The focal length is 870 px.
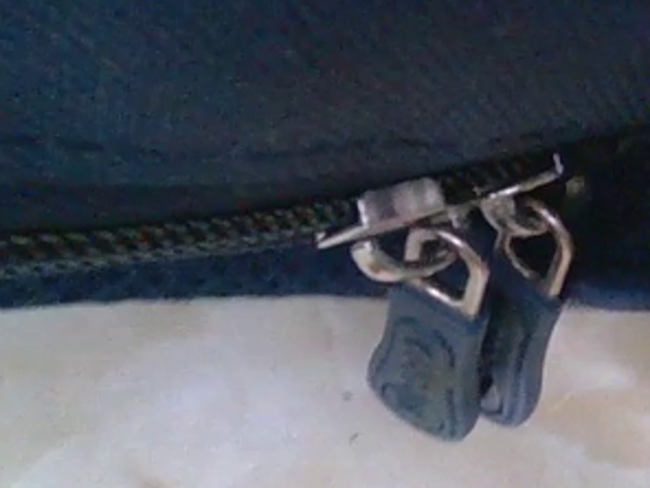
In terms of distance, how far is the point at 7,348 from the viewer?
0.19 meters

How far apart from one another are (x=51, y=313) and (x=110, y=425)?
0.091ft

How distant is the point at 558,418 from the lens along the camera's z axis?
16.7 cm

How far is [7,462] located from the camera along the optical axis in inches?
7.02

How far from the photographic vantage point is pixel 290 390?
0.578ft

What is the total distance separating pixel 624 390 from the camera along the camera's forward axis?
0.548 feet

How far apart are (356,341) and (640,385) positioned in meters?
0.06

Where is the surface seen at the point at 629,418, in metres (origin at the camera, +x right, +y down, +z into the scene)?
(0.060, 0.035, 0.165)

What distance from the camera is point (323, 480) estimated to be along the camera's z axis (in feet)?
0.55

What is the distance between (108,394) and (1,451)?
23 millimetres

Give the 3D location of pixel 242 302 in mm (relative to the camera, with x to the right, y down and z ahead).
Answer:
(-17, 12, 185)

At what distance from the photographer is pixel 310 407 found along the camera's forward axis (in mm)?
174

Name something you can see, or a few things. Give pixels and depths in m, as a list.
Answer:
- table [9,447]: 0.179 m

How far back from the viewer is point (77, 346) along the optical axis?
0.18m
